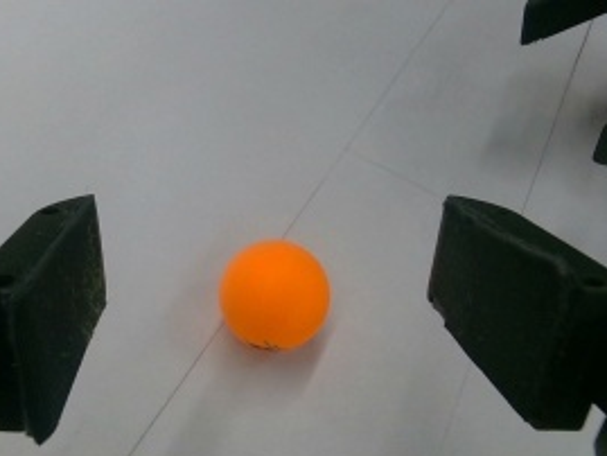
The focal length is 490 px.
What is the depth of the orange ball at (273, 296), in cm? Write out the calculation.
Actual size ≈ 3.7 cm
Endpoints: (250, 343), (299, 246)
Size in pixels = sqrt((299 - 250)^2 + (343 - 246)^2) = 109 px
Depth = focal length * actual size / size in pixels = 490 * 3.7 / 109 = 16.6 cm
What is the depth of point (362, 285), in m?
0.209
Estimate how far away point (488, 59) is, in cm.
31.5
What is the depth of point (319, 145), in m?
0.253
